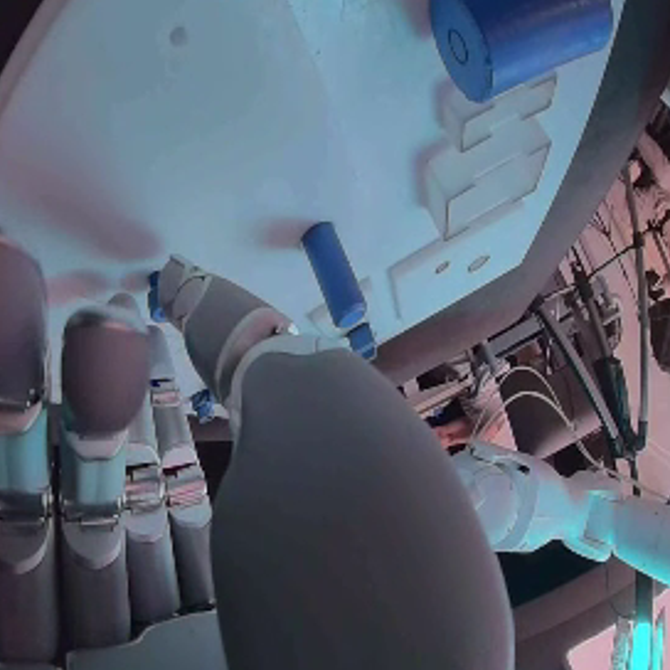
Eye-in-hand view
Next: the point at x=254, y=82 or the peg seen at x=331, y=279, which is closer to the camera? The point at x=254, y=82.
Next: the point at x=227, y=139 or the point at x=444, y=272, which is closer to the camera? The point at x=227, y=139.
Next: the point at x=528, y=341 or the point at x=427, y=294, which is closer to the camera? The point at x=427, y=294.
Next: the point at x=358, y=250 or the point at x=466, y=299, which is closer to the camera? The point at x=358, y=250.
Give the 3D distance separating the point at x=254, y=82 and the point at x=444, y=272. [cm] 22.1 cm.
